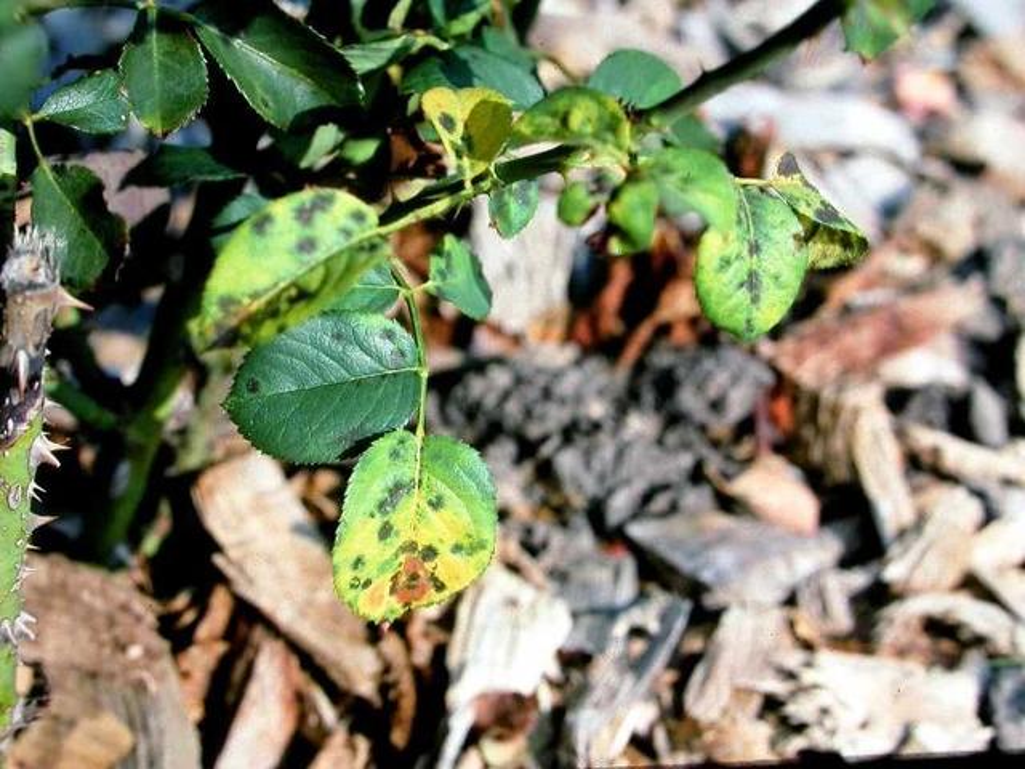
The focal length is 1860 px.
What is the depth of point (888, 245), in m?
0.742
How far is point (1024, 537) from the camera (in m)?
0.621
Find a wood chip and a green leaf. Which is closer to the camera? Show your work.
Wood chip: pixel (285, 566), depth ≈ 55.4 cm
Green leaf: pixel (287, 265), depth ≈ 33.1 cm
Comparison: 33.1 < 55.4
Answer: green leaf
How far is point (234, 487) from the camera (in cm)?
55.9
